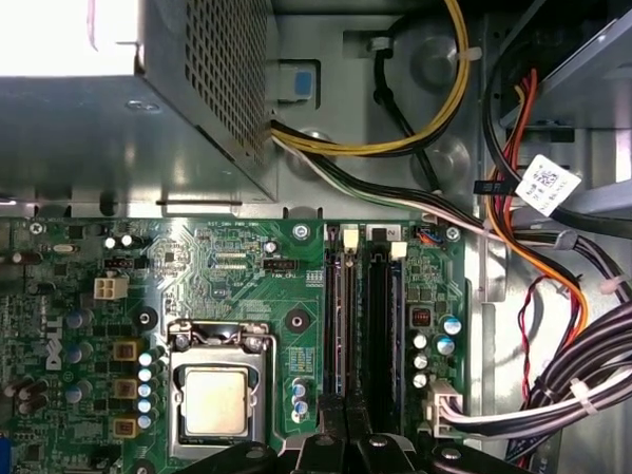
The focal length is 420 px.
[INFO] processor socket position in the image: [216, 399]
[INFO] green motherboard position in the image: [246, 264]
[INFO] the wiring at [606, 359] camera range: 13.5 centimetres
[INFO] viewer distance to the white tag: 12.0 centimetres
